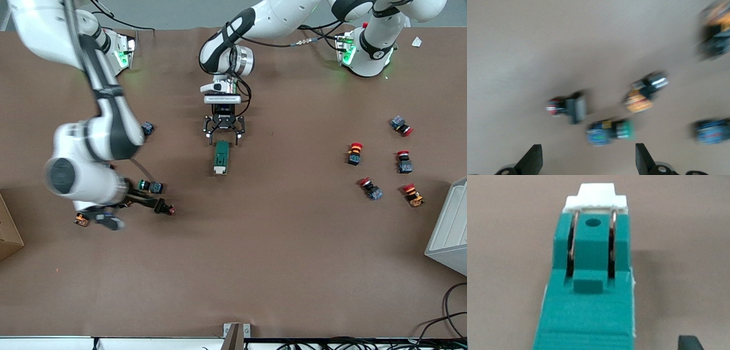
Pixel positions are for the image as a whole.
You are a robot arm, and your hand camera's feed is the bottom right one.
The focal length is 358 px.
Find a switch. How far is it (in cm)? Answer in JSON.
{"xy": [587, 327], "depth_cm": 15.8}
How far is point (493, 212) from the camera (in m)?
0.307
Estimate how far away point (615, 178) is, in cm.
36.2
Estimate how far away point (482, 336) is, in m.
0.193
